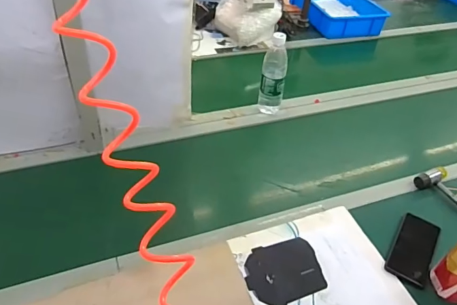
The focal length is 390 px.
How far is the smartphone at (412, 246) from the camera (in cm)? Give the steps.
Opposite edges: (427, 221), (402, 280)
Actual span across the view ≈ 13.2 cm
Span in the image = sqrt((427 - 402)^2 + (280 - 221)^2) = 64 px
Depth = focal length * actual span / span in the image = 390 * 13.2 / 64 = 80.4 cm
